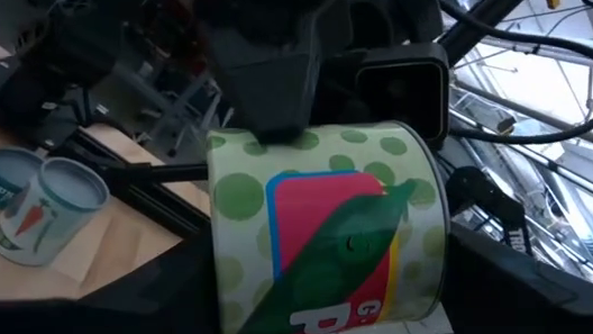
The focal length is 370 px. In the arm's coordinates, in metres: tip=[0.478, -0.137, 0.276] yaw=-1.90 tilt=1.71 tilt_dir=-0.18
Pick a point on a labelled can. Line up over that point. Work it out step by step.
Labelled can: pixel (11, 168)
Where the gripper would land: below the picture
Offset right in the picture ≈ -0.200 m
Offset up in the picture ≈ 0.250 m
Picture right, in the arm's axes = (cos(yaw), sin(yaw)) = (cos(-1.90), sin(-1.90)) = (-0.323, -0.946)
Picture up, in the arm's axes = (-sin(yaw), cos(yaw)) = (0.946, -0.323)
Move = offset right · picture right + offset up · picture up = -0.200 · (-0.323, -0.946) + 0.250 · (0.946, -0.323) = (0.301, 0.108) m
Target = tip + move = (0.478, -0.137) + (0.301, 0.108) = (0.779, -0.029) m
Length of the move = √(0.301² + 0.108²) = 0.320 m
Lined up to begin with (within 0.02 m)? 0.320 ≥ 0.02, so no
